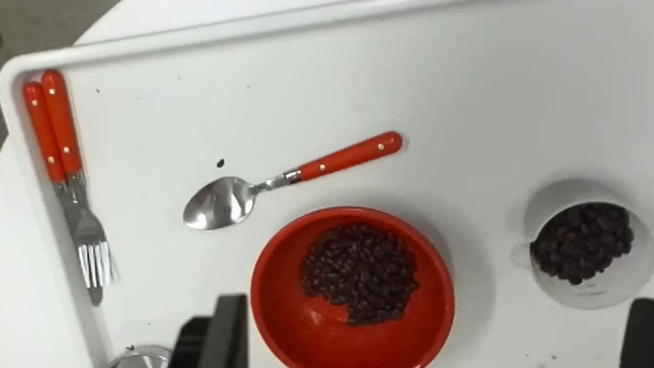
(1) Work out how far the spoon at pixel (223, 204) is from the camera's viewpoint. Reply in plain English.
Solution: The camera is 61.4 cm from the spoon at pixel (223, 204).
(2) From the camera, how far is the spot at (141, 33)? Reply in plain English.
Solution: About 57.9 cm from the camera.
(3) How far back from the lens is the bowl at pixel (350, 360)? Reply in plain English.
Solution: Somewhere near 62.0 cm.
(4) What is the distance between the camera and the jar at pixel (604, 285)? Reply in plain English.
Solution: Around 57.4 cm.
